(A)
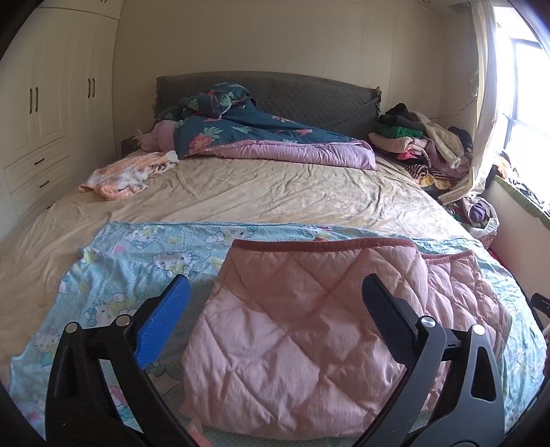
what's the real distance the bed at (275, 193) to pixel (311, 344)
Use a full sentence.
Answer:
The distance separating the bed at (275, 193) and pixel (311, 344) is roughly 61 cm.
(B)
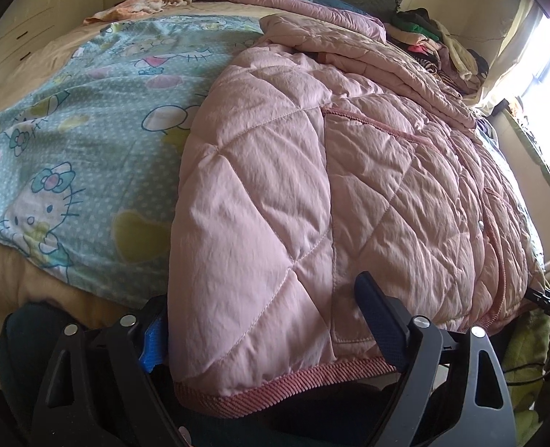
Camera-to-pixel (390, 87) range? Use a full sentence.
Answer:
Pixel (390, 87) has a depth from the camera of 28 cm.
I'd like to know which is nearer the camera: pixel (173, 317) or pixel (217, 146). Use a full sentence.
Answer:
Depth-wise, of pixel (173, 317) and pixel (217, 146), the nearer is pixel (173, 317).
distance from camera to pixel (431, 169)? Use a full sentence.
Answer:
The photo places pixel (431, 169) at a depth of 15 cm.
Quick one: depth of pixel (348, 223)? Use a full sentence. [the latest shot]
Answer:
Along the camera's viewing axis, pixel (348, 223) is 12 cm out.
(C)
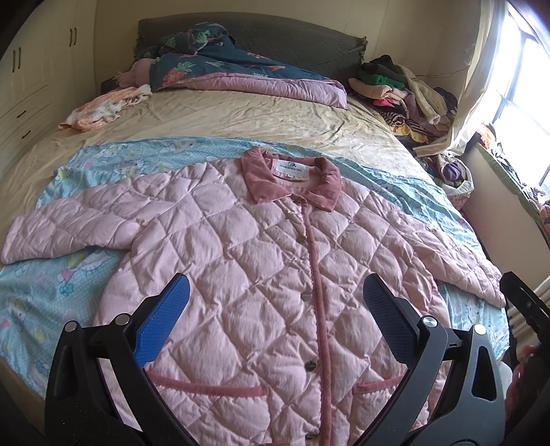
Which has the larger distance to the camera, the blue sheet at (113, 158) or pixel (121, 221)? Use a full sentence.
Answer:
In this photo, of the blue sheet at (113, 158) and pixel (121, 221), the more distant one is the blue sheet at (113, 158).
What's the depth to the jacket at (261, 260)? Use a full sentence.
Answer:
The distance between the lens and the jacket at (261, 260) is 31 cm.
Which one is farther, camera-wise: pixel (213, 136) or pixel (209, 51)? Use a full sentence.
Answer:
In terms of distance to the camera, between pixel (213, 136) and pixel (209, 51) the larger belongs to pixel (209, 51).
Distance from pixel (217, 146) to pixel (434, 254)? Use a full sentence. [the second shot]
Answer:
The distance from pixel (434, 254) to pixel (217, 146) is 15 cm.
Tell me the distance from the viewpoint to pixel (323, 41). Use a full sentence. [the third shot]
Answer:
The camera sees pixel (323, 41) at a depth of 137 cm.
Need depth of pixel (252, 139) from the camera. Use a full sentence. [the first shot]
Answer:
The estimated depth of pixel (252, 139) from the camera is 108 cm.
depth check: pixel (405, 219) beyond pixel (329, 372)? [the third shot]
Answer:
Yes
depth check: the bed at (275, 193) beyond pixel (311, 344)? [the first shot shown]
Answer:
Yes
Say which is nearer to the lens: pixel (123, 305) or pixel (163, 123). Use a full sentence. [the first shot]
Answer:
Between pixel (123, 305) and pixel (163, 123), the one more in the foreground is pixel (123, 305).
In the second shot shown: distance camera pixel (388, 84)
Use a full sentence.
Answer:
From the lens, pixel (388, 84) is about 27 cm away.
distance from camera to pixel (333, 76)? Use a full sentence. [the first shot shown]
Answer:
The range from the camera to pixel (333, 76) is 170 cm.
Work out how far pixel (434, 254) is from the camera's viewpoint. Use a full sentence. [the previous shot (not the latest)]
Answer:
From the lens, pixel (434, 254) is about 12 cm away.
